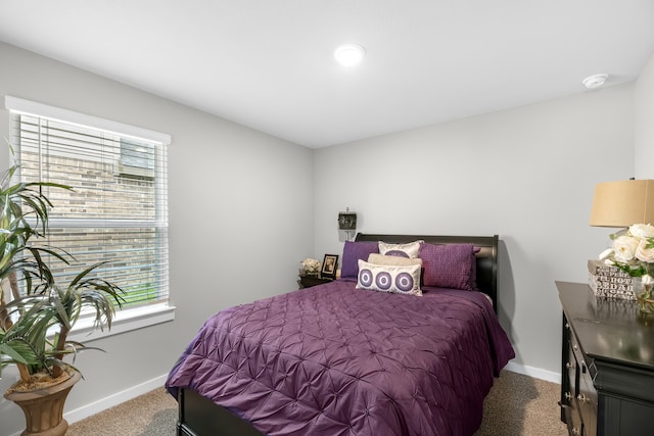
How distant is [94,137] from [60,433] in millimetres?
1947

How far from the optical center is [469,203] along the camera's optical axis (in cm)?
302

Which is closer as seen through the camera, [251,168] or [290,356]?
[290,356]

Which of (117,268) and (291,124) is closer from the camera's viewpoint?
(117,268)

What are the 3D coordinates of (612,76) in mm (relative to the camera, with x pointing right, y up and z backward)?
(2157, 1073, -2215)

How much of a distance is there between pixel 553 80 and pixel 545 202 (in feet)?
3.35

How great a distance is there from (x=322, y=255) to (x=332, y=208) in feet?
2.29

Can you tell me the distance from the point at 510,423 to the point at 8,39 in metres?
4.11

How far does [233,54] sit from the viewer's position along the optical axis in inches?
76.7

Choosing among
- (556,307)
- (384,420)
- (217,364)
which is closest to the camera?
(384,420)

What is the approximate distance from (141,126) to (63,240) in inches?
41.7

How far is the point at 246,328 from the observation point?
5.56ft

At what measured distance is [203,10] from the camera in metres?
1.55

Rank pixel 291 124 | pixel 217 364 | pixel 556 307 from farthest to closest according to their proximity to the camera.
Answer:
pixel 291 124, pixel 556 307, pixel 217 364

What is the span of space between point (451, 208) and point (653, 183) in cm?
177

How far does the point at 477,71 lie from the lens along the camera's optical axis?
2.15 meters

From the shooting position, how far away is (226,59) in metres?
2.01

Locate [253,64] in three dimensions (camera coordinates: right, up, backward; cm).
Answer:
(-52, 108, -207)

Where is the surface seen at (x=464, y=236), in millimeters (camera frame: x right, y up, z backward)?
(1413, -189, -3014)

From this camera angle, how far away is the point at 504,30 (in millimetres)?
1681

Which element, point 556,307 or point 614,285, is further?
point 556,307

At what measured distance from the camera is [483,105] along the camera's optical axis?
2.75 metres

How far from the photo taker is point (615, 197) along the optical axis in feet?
4.79
